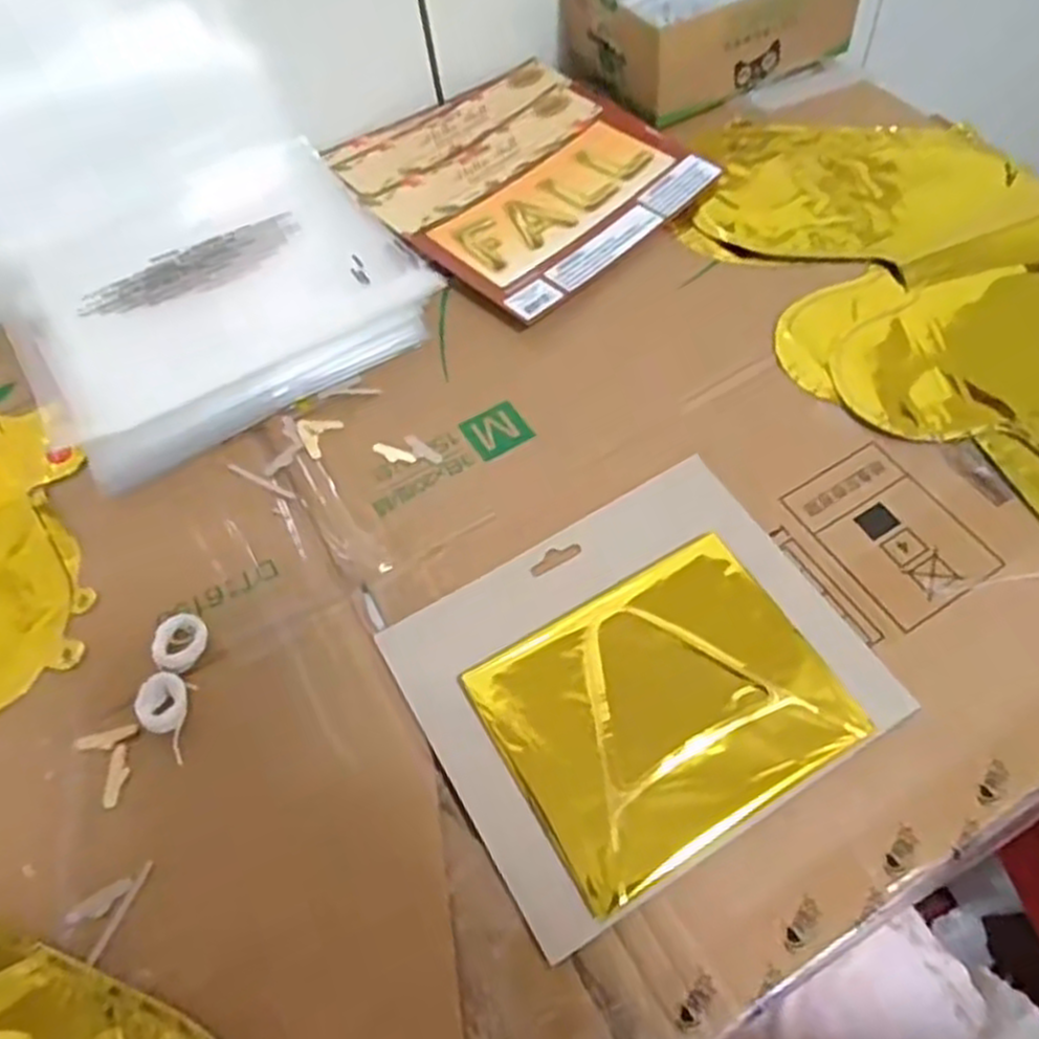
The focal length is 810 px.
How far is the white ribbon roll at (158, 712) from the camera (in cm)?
37.3
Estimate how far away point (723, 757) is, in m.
0.364
